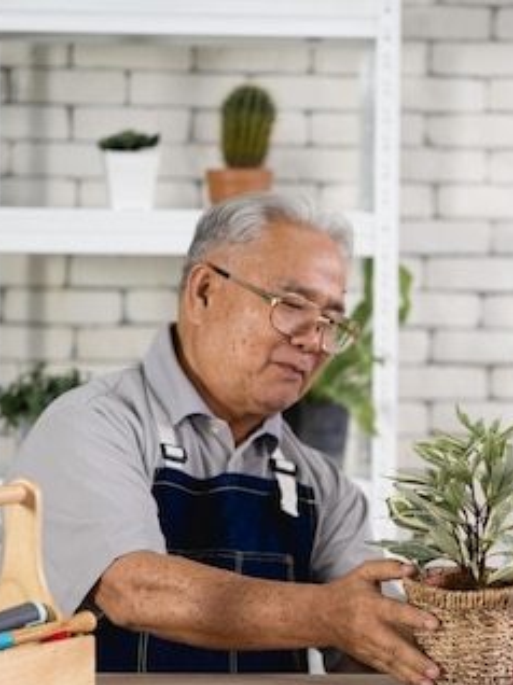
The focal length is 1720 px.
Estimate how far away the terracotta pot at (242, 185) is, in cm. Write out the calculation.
Opposite edges: (206, 187), (273, 176)
Actual size ≈ 16.2 cm
Size in pixels = √((273 - 206)² + (187 - 176)²) = 68 px
Depth = focal length × actual size / size in pixels = 1720 × 16.2 / 68 = 409.8 cm
